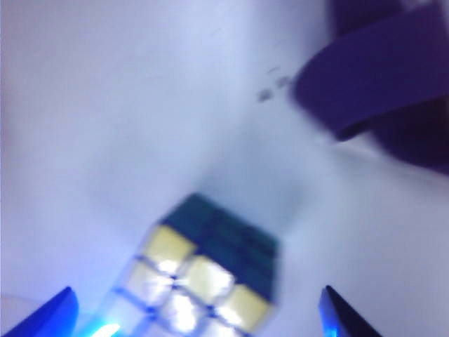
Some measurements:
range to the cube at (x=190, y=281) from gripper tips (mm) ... 41
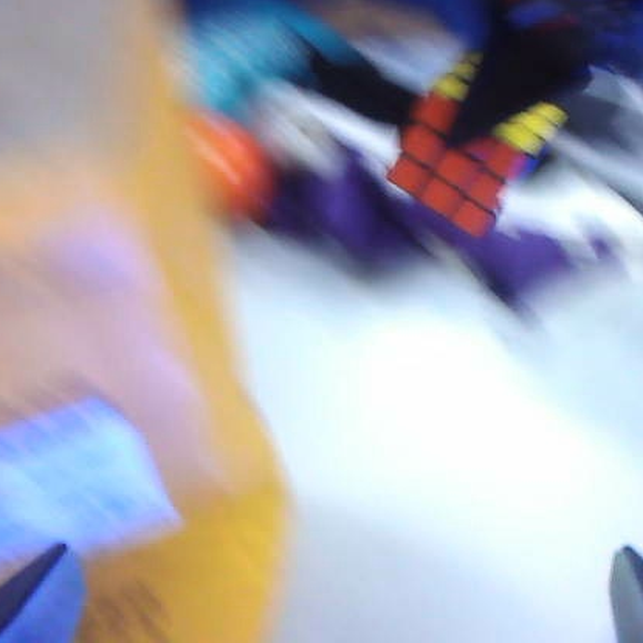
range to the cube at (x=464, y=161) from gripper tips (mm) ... 244
